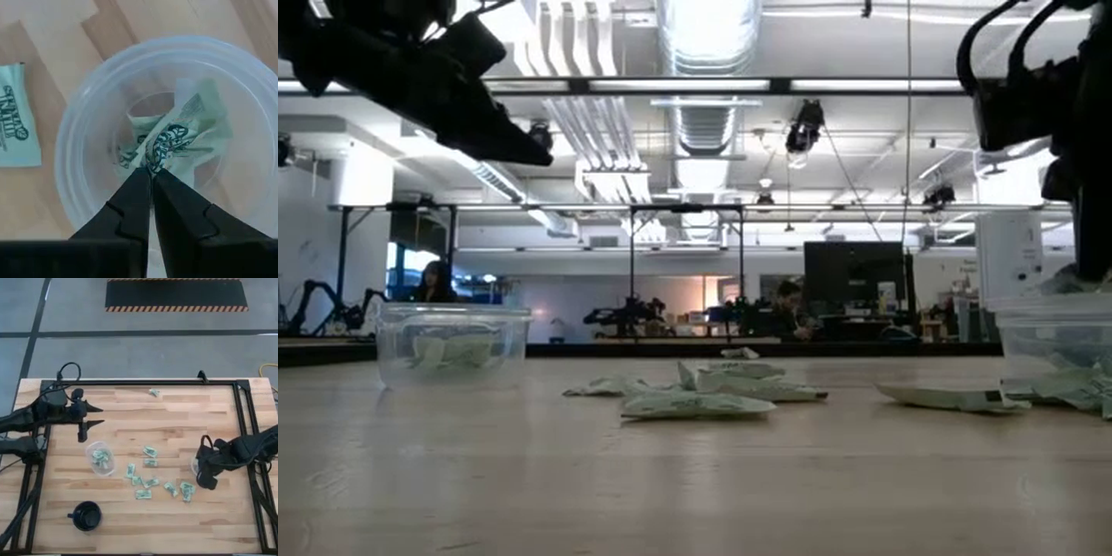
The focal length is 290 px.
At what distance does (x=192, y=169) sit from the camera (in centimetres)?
15.7

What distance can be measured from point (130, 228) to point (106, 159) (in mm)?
101

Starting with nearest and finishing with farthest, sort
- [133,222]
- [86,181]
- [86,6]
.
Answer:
[133,222] → [86,181] → [86,6]

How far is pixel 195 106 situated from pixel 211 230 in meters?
0.093

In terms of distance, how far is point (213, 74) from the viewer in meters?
0.133

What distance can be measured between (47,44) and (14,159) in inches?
2.81

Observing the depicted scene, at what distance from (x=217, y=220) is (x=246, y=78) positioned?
0.075 metres

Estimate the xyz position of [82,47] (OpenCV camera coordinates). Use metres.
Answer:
(-0.033, -0.054, 0.166)

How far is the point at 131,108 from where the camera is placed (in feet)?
0.548

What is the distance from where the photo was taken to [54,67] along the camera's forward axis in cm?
16.8

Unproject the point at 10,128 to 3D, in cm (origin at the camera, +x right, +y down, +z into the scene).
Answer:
(-7.7, -0.6, 16.9)

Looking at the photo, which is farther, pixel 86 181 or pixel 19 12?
pixel 19 12

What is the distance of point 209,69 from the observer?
0.129 m

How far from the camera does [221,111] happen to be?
147 mm

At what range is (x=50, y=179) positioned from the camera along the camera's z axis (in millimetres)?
176

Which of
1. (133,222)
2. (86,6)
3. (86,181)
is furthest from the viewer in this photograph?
(86,6)

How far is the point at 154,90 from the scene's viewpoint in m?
0.165

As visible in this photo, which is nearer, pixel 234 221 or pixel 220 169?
pixel 234 221

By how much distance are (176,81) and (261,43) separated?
2.13 inches

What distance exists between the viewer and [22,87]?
0.167 metres

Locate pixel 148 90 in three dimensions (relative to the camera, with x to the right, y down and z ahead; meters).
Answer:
(0.005, -0.028, 0.165)

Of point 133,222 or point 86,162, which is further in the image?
point 86,162

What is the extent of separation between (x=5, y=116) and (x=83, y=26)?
0.231 feet
